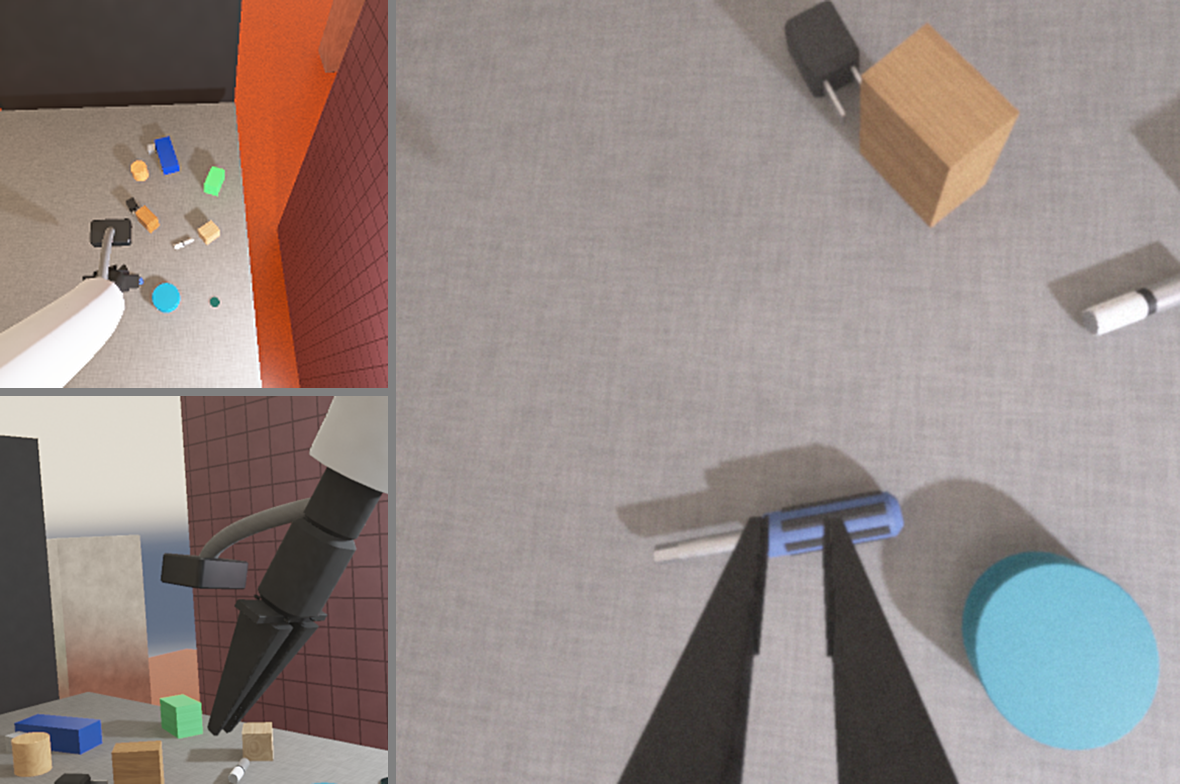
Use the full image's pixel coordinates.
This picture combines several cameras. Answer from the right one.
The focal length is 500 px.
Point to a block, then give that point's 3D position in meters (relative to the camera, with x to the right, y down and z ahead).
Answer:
[931,123], at (0.048, -0.089, 0.162)

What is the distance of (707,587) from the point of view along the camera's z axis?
0.20m

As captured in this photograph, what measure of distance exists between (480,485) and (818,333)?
0.511 ft

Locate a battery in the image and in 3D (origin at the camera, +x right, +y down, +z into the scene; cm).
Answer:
(1147, 300), at (13.2, -3.3, 17.8)

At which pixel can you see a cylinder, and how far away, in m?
(1061, 650), 0.159 m

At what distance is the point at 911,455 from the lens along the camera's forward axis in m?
0.19

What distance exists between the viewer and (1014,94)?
0.673 feet

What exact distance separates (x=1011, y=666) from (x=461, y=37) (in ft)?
1.18

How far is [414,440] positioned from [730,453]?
0.14 meters

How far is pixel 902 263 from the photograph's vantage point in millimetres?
203

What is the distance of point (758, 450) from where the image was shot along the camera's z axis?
0.659 feet

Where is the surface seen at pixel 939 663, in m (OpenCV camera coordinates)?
(0.056, 0.099, 0.182)

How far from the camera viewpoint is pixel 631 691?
196mm

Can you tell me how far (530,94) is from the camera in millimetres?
237

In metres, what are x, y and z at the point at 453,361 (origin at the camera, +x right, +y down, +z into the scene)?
(-0.146, -0.014, 0.224)

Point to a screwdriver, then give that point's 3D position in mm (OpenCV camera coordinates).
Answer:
[801,528], at (5, 48, 179)

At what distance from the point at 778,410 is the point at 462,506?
0.459ft

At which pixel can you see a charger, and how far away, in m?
(824,51), 0.200 m

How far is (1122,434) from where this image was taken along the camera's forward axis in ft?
0.60
